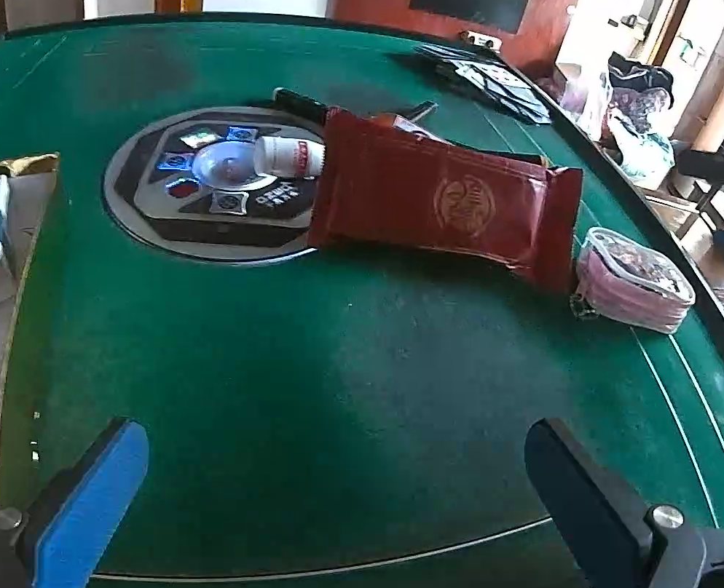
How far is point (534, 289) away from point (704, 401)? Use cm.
16.4
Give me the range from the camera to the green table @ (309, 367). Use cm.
21.0
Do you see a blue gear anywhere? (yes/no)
No.
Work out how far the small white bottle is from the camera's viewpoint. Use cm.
28.8
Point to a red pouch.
(442, 207)
